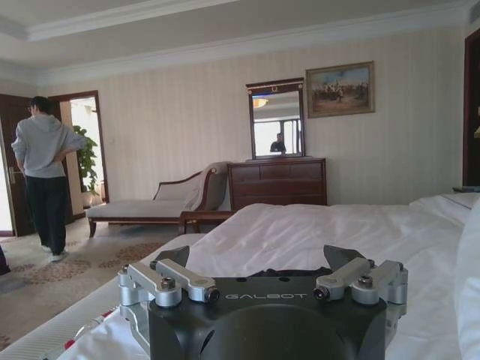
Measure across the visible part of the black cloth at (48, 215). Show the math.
Physical span ≈ 32.5 cm
Edges: (31, 215), (64, 215)
Span in the image = 64 − 31 = 33 px
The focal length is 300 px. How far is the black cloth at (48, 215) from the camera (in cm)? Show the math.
Depth = focal length × physical span ÷ span in the image = 300 × 32.5 ÷ 33 = 295.5 cm
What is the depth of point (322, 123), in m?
3.706
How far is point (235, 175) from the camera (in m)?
3.565
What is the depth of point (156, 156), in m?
4.283
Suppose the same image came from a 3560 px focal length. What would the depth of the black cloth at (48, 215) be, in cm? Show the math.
Depth = focal length × physical span ÷ span in the image = 3560 × 32.5 ÷ 33 = 3506.1 cm
